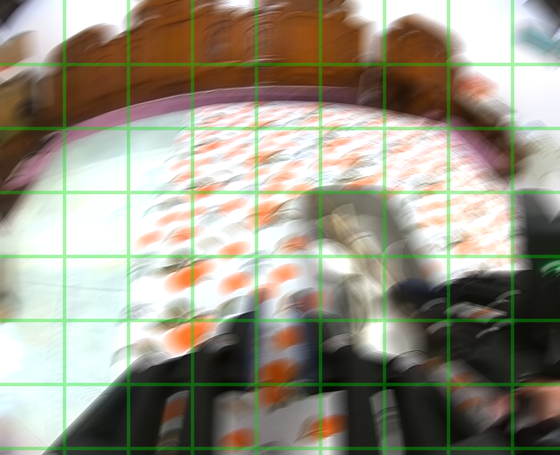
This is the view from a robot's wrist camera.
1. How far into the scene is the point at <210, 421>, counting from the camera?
Approx. 42 millimeters
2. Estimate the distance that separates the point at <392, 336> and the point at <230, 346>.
Approx. 187 millimeters
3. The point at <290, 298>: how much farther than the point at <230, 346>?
Approx. 158 millimeters
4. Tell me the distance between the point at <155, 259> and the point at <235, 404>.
Approx. 188 millimeters
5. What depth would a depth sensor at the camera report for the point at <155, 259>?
Approx. 252 millimeters
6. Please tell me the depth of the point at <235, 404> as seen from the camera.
Approx. 159 millimeters
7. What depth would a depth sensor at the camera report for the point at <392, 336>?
Approx. 193 millimeters
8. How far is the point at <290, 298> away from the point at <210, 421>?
Approx. 195 millimeters
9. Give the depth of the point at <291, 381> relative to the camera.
Approx. 178 millimeters
